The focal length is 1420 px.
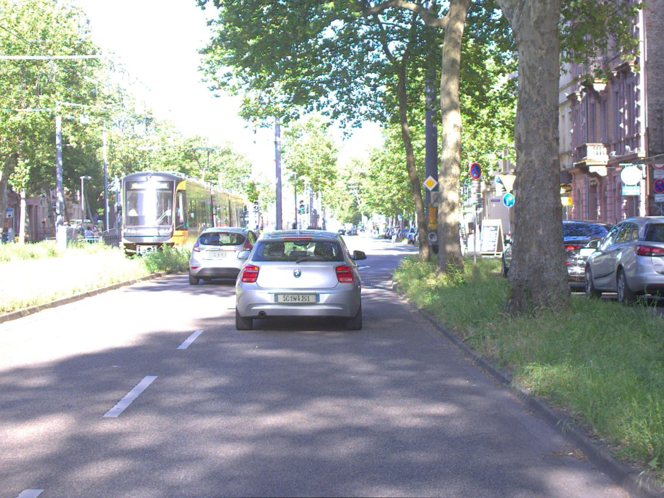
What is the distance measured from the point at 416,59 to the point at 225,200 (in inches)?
979

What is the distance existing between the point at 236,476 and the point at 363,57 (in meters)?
34.1

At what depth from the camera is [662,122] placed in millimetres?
58041

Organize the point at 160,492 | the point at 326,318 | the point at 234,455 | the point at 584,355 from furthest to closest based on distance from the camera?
the point at 326,318 > the point at 584,355 > the point at 234,455 > the point at 160,492

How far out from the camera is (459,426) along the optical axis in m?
10.9

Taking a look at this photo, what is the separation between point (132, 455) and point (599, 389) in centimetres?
362

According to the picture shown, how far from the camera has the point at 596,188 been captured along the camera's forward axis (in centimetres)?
7232

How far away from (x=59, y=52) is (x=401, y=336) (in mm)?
47847

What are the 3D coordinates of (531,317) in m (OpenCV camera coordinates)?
(2.32, 0.79, 16.56)

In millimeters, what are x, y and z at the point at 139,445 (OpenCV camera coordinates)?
(-1326, 1345, 9787)

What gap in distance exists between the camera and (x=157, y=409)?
11745 millimetres

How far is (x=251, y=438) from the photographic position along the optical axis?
10.3 metres

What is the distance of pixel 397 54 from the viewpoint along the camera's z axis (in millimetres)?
43773

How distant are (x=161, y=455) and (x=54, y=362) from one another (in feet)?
21.9

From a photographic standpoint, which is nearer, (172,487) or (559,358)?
(172,487)

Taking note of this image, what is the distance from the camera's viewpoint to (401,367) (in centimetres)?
1533

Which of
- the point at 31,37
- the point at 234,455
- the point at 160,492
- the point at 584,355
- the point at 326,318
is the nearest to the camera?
the point at 160,492

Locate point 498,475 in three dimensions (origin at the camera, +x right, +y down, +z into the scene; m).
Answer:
(1.03, 1.39, 8.82)

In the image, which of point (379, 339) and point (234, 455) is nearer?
point (234, 455)

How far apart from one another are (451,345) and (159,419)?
24.3ft

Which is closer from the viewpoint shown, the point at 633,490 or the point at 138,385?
the point at 633,490

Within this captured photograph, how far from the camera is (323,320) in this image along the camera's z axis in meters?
18.8

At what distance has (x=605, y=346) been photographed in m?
14.1
